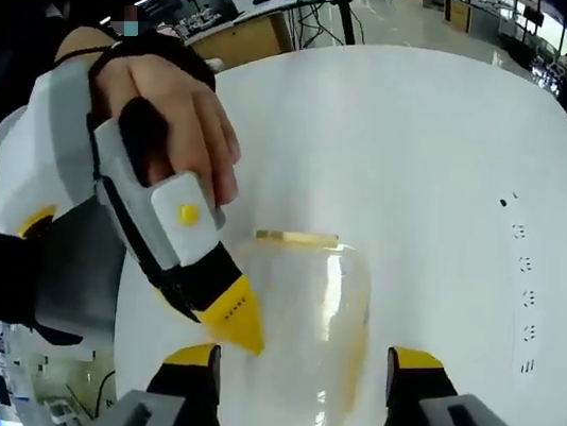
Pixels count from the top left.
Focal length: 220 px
What distance is the surface at (433, 322) from the camera at?
Options: 16.0 cm | 135.5 cm | 66.5 cm | 32.6 cm
Answer: 16.0 cm
Report the depth value at the surface at (133, 330).
Options: 24.9 cm | 41.0 cm
Answer: 24.9 cm
What's the depth of the surface at (419, 318) in this frame?
Options: 16.7 cm | 35.9 cm | 77.4 cm | 166.8 cm
Answer: 16.7 cm
Q: distance between the surface at (433, 322) and the surface at (288, 228)?
Options: 89.9 cm | 18.6 cm | 8.4 cm | 40.9 cm
Answer: 18.6 cm
does the camera sit more than 40 cm from the surface at (171, 344)
Options: No | Yes
Answer: No
what is distance of the surface at (288, 228) to the camera
Options: 25.2 cm | 49.5 cm
Answer: 25.2 cm
